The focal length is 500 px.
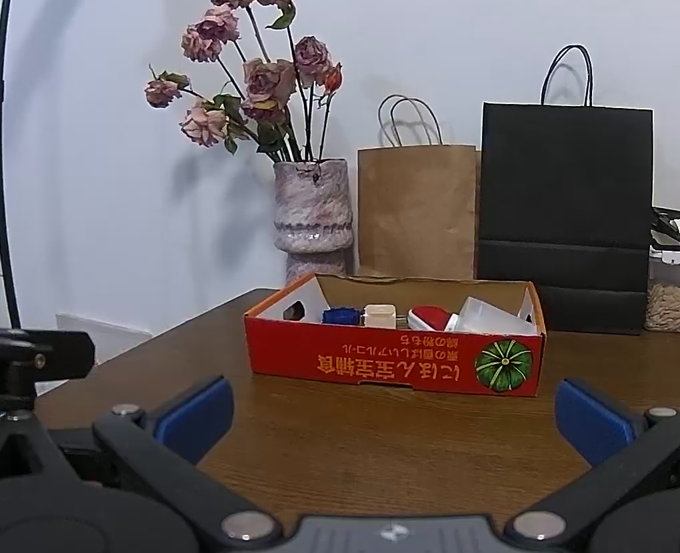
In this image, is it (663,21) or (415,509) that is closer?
(415,509)

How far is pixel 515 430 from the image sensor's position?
41.8 cm

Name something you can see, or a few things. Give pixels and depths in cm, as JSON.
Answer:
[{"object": "red box", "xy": [395, 369], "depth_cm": 51.3}]

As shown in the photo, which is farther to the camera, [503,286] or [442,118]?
[442,118]

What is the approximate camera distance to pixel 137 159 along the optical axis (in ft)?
3.488

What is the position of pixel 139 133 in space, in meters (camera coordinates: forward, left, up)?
(1.046, 0.471, 0.322)

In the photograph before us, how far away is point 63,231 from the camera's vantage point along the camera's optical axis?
4.043 ft

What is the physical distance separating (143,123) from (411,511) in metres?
1.012

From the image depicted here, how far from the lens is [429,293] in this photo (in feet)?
2.335

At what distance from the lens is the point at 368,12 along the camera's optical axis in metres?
0.786

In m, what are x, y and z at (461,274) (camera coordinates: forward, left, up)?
(0.744, -0.186, 0.003)

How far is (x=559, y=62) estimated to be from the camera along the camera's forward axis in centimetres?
68.1

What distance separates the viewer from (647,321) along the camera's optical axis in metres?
0.624

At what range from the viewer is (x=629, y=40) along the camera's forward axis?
62.8cm

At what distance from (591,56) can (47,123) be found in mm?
1348

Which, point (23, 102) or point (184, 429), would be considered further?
point (23, 102)

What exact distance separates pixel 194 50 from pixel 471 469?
0.728 meters

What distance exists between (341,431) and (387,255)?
1.352ft
